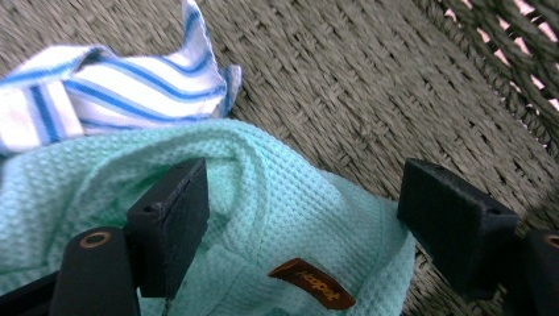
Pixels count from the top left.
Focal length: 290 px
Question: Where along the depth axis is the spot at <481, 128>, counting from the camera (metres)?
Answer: Approx. 0.129 metres.

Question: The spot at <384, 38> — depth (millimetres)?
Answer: Approx. 132 millimetres.

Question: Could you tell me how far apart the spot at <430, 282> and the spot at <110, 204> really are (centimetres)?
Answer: Approx. 13.5 centimetres.

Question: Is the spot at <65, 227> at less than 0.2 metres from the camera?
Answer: Yes.

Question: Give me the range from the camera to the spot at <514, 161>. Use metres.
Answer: Approx. 0.129 metres.

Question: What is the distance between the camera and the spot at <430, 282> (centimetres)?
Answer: Approx. 12.8 centimetres.

